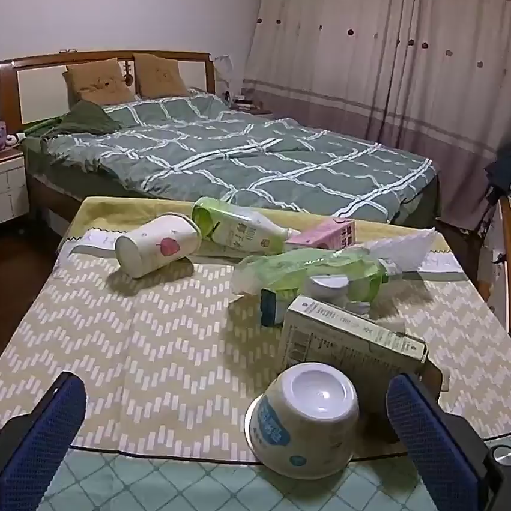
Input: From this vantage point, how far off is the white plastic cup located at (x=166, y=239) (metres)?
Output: 0.439 m
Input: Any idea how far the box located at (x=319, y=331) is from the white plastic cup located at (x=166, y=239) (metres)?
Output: 0.226 m
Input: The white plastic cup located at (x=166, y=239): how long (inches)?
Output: 4.2 in
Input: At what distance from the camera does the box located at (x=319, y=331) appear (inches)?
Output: 11.7 in
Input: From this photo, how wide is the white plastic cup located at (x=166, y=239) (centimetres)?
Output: 5.6 cm
